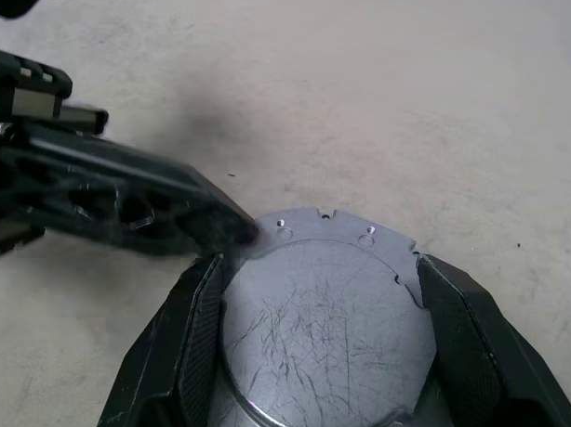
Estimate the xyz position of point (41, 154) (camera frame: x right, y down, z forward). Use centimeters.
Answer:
(-6.2, -1.5, 9.2)

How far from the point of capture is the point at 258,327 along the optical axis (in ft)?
0.303

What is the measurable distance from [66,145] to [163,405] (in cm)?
6.9

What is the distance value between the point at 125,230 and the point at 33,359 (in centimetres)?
5.1

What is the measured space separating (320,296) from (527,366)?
0.047 metres

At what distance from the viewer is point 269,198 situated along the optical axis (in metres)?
0.159

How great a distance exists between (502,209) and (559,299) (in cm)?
4.2

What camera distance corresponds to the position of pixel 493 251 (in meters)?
0.143

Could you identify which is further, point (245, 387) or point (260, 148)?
point (260, 148)

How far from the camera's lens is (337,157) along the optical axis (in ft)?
0.572

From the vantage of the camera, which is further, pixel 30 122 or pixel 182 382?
pixel 30 122

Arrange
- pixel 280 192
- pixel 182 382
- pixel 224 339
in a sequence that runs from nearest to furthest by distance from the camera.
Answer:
pixel 182 382, pixel 224 339, pixel 280 192

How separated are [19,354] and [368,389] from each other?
0.344ft

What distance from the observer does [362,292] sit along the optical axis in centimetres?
9.8

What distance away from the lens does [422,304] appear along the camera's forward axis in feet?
0.321

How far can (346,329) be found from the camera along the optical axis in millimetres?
91

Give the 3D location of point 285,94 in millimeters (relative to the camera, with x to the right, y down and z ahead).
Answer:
(0, -68, 206)

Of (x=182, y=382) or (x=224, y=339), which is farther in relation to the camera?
(x=224, y=339)

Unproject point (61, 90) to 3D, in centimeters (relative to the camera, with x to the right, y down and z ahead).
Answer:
(-7.6, -4.2, 12.2)

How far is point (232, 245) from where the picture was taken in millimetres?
111

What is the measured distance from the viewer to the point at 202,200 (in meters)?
0.103

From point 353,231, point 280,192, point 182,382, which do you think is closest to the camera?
point 182,382

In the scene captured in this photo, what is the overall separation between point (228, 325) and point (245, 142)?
0.354ft
